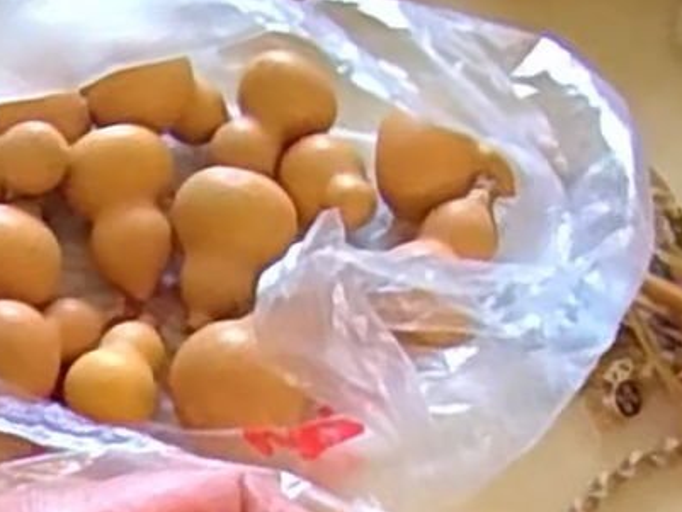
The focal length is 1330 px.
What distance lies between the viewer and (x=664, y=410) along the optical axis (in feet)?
1.382

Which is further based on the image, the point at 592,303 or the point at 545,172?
the point at 545,172

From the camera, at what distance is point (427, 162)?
1.387 ft

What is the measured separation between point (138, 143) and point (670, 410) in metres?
0.183

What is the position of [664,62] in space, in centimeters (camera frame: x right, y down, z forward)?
(12.3, -7.4, 51.9)

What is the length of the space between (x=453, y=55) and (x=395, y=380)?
117 millimetres

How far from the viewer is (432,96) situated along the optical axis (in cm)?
36.7

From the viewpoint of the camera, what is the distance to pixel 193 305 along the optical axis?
399mm

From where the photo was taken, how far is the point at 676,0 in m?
0.529

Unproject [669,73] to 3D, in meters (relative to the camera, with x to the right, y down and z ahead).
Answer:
(0.124, -0.070, 0.516)

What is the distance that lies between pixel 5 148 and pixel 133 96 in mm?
48

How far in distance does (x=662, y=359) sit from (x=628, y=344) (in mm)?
11

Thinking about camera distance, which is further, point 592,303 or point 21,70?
point 21,70

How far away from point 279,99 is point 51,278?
9.8 centimetres

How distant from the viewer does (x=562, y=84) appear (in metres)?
0.392

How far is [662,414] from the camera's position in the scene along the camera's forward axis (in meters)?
0.421

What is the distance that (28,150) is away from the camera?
0.392 meters

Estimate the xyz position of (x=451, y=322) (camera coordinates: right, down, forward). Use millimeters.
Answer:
(26, 15, 320)

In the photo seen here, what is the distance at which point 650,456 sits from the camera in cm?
41.1

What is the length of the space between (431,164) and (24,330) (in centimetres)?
13.9

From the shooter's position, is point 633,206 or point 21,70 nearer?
point 633,206
